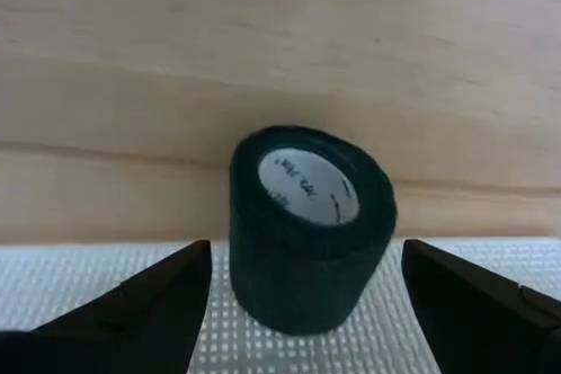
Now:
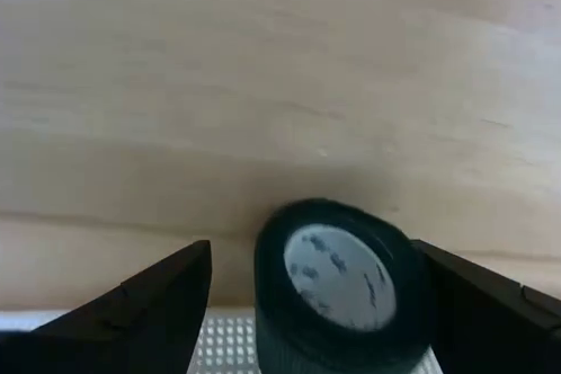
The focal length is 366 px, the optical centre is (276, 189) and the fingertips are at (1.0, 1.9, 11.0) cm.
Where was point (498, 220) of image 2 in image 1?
[458, 147]
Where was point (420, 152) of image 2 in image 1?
[375, 74]
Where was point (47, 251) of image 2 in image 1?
[35, 184]
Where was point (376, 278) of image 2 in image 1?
[342, 192]
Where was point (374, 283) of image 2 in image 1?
[340, 200]
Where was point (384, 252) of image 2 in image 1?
[349, 168]
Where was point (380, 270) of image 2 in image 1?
[344, 183]
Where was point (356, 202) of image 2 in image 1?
[320, 127]
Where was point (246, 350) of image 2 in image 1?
[221, 276]
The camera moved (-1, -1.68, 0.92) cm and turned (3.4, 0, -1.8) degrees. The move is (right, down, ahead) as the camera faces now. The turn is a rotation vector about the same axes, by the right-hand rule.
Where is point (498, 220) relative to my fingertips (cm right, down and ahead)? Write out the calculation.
Match in image 1: (458, 147)
Lens distortion: small
Without the rotation = (458, 147) rotated by (-3.4, 0, 1.8) degrees = (458, 175)
Disparity in y = 175 - 220 = -45 px
Pixels from centre = 175 - 189 = -14 px
Depth = (focal length × move down - pixels from centre × move ahead) / disparity = (366 × (-1.68) - (-14) × 0.92) / (-45) = (-614.88 - (-12.88)) / (-45) = -602 / (-45) = 13.4 cm
Right of the camera = (x - centre x) × depth / focal length = (498 - 276) × 13.4 / 366 = 8.1 cm
Down from the camera = (y - centre y) × depth / focal length = (220 - 189) × 13.4 / 366 = 1.1 cm
Offset = (right, down, depth) - fingertips = (8.1, 1.1, 13.4) - (1.0, 1.9, 11.0) = (7.1, -0.8, 2.4) cm
Between the fingers? no
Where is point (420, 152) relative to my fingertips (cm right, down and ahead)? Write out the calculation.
Match in image 1: (375, 74)
Lens distortion: small
Without the rotation = (375, 74) rotated by (-3.4, 0, 1.8) degrees = (377, 101)
Disparity in y = 101 - 152 = -51 px
Pixels from centre = 101 - 189 = -88 px
Depth = (focal length × move down - pixels from centre × move ahead) / disparity = (366 × (-1.68) - (-88) × 0.92) / (-51) = (-614.88 - (-80.96)) / (-51) = -533.92 / (-51) = 10.5 cm
Right of the camera = (x - centre x) × depth / focal length = (420 - 276) × 10.5 / 366 = 4.1 cm
Down from the camera = (y - centre y) × depth / focal length = (152 - 189) × 10.5 / 366 = -1.1 cm
Offset = (right, down, depth) - fingertips = (4.1, -1.1, 10.5) - (1.0, 1.9, 11.0) = (3.1, -3.0, -0.5) cm
Between the fingers? no
